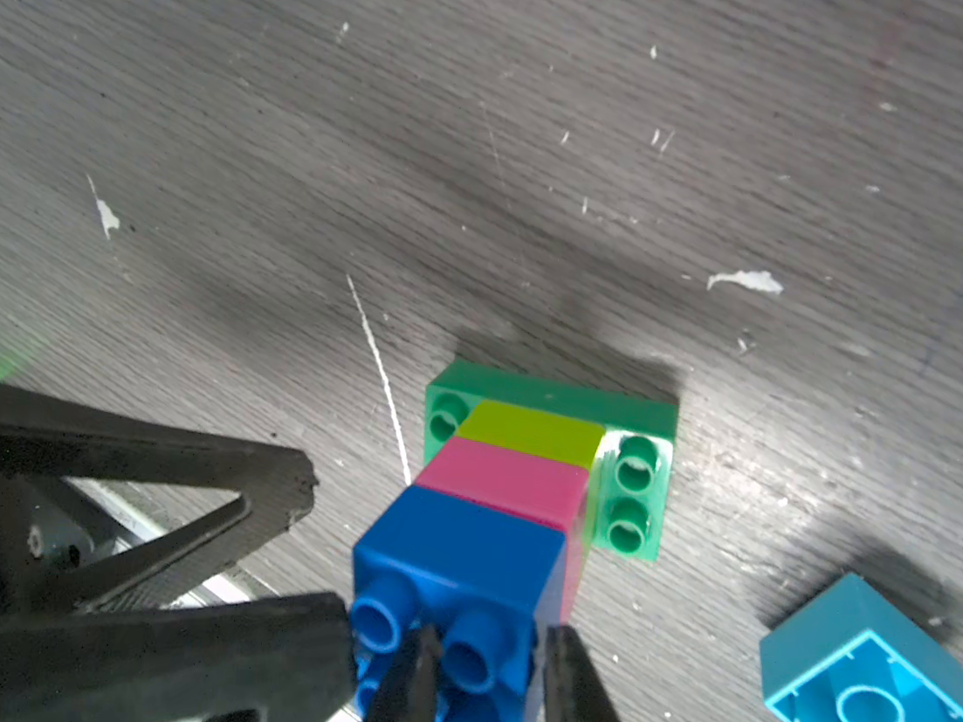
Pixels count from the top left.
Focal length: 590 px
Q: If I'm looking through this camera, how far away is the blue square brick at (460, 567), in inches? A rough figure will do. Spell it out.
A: Four inches.
